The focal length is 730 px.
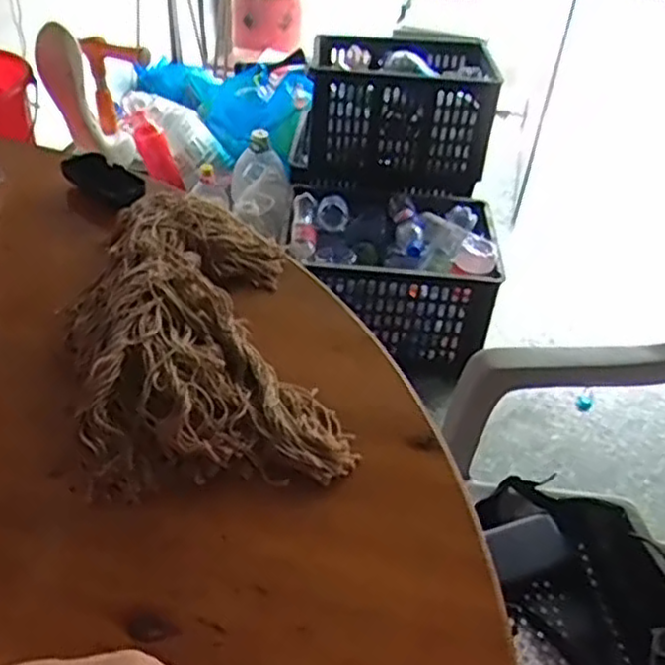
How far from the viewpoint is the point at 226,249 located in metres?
0.724

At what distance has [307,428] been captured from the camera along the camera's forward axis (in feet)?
1.836

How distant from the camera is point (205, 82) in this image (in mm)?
2479

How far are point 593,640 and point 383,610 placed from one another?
0.521 metres

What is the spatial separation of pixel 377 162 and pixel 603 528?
3.644 ft

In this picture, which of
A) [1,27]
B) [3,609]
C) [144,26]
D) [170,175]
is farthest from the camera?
[144,26]

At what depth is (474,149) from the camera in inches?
68.76

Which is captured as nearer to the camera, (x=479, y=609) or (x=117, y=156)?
(x=479, y=609)

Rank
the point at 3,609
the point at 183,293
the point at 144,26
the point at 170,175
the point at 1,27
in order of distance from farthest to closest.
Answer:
the point at 144,26
the point at 170,175
the point at 1,27
the point at 183,293
the point at 3,609

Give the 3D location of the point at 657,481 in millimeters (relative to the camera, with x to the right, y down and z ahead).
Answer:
(670, 309, 1541)

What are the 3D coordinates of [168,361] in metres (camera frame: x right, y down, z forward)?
(-0.128, 0.023, 0.564)

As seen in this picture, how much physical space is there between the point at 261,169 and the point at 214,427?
53.35 inches

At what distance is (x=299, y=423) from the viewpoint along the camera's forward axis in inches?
22.12

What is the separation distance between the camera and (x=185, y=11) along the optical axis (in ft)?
8.519

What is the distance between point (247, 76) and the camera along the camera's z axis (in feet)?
7.551

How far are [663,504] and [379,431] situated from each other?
1135 mm

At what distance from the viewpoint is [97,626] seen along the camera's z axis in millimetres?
445

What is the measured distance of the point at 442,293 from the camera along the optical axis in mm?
1606

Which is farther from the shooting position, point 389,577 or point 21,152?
point 21,152

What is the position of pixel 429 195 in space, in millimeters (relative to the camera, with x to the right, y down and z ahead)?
(238, -336, 1817)

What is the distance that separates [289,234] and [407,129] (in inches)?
14.95

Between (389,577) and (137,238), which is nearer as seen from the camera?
(389,577)

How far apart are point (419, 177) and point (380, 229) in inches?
7.43
